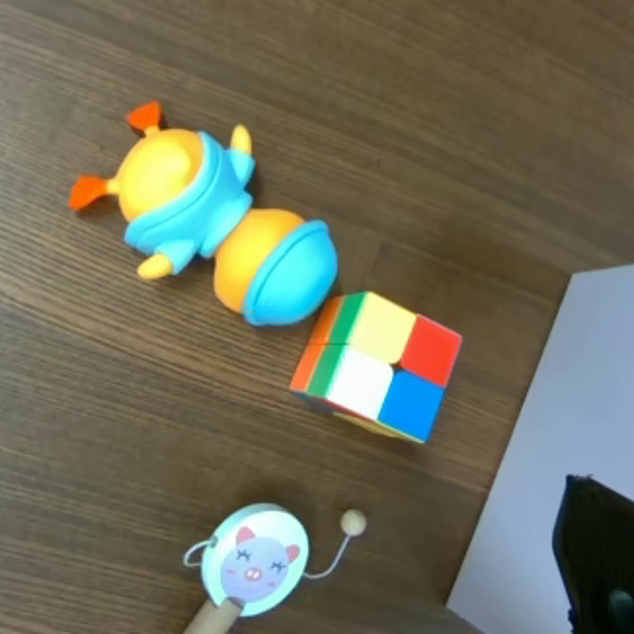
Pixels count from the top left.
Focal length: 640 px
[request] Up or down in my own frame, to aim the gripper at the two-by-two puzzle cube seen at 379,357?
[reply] down
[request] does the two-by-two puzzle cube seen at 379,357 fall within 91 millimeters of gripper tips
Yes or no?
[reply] no
